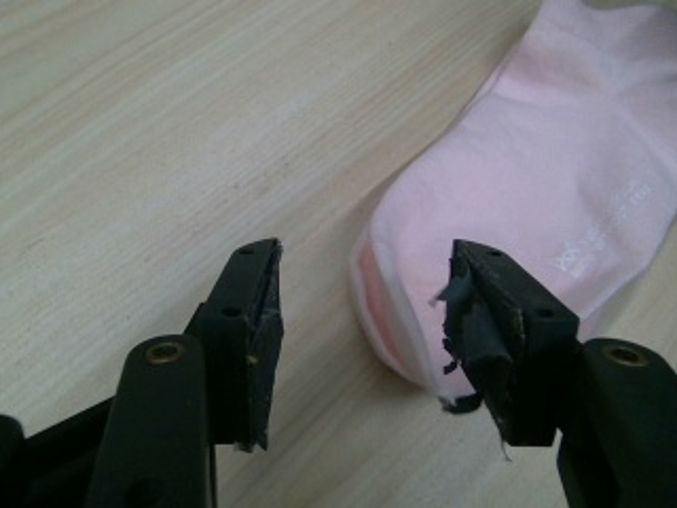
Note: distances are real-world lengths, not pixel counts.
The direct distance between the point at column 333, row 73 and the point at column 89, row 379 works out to 0.138 m.
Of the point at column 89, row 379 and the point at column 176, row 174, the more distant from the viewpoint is the point at column 176, row 174.
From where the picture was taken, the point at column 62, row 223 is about 0.144 m away.
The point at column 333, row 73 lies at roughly 0.180 m from the camera.
